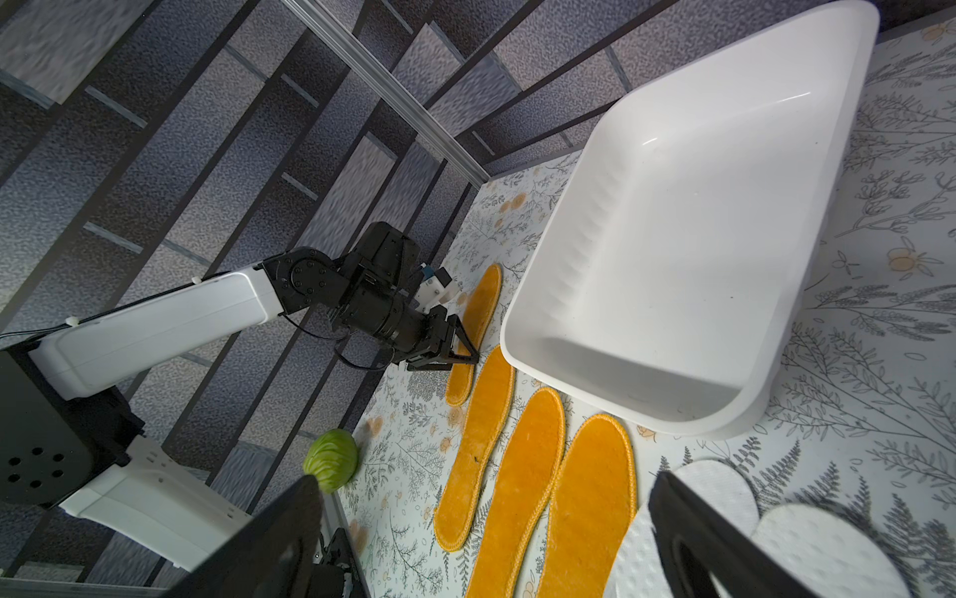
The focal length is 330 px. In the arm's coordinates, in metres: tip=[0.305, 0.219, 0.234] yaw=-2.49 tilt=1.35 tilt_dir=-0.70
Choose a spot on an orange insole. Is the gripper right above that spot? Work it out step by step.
Orange insole: pixel (536, 447)
Going straight down, the gripper lands at: (734, 586)
Gap right in the picture ≈ -0.133 m
Gap up in the picture ≈ 0.119 m
Picture right, in the arm's axes = (cos(yaw), sin(yaw)) = (cos(-2.49), sin(-2.49)) = (-0.795, -0.606)
Picture up, in the arm's axes = (-sin(yaw), cos(yaw)) = (0.606, -0.795)
Move = gap right × picture right + gap up × picture up = -0.133 × (-0.795, -0.606) + 0.119 × (0.606, -0.795) = (0.178, -0.014) m
New position = tip + move = (0.305, 0.219) + (0.178, -0.014) = (0.483, 0.205) m
Length of the move = √(0.178² + (-0.014)²) = 0.179 m
Lined up (within 0.02 m)? 0.179 ≥ 0.02, so no
